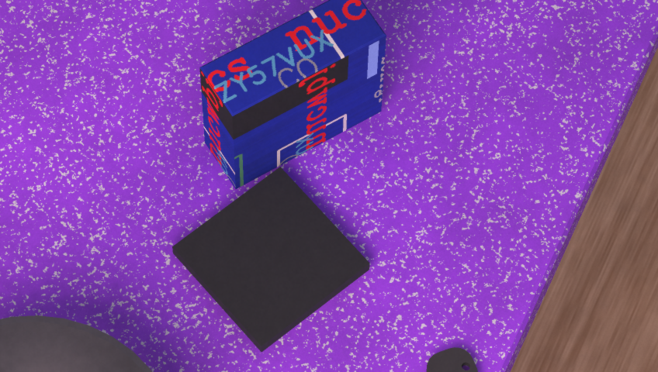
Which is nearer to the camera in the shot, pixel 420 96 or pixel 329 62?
pixel 329 62

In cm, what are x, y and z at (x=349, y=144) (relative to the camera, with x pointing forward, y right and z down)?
(121.0, 1.0, -2.0)

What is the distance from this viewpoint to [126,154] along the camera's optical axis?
120.6cm

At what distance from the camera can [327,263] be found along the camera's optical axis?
1174mm

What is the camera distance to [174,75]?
122.5cm

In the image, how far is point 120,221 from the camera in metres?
1.191

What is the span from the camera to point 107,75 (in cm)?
122.4

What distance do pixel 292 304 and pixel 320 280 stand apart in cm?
1.7

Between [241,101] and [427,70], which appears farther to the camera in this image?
[427,70]

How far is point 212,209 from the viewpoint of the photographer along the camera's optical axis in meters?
1.194

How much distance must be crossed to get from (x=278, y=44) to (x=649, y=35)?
200 mm

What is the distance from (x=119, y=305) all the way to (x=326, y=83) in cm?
13.9

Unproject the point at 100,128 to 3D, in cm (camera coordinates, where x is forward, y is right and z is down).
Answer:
(121.2, -10.8, -2.7)

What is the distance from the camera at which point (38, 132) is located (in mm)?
1210

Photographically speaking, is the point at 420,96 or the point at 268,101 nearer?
the point at 268,101

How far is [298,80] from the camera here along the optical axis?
113.9cm

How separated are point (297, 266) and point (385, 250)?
4.3 centimetres

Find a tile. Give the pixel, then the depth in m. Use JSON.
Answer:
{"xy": [271, 259], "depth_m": 1.175}
